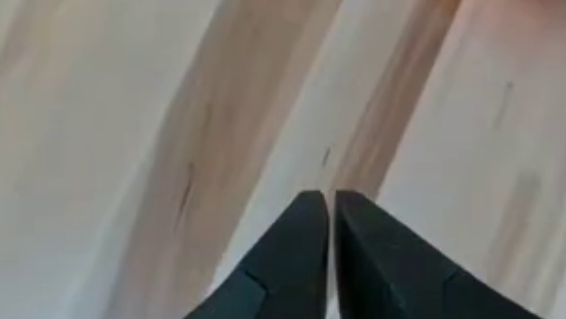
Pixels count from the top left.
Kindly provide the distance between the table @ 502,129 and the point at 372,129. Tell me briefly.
Straight line: 5.2 centimetres.
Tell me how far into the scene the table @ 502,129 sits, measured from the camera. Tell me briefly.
Roughly 24.3 centimetres.
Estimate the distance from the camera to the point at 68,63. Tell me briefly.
23.9 centimetres or so.
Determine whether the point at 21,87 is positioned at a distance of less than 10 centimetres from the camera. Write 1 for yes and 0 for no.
0
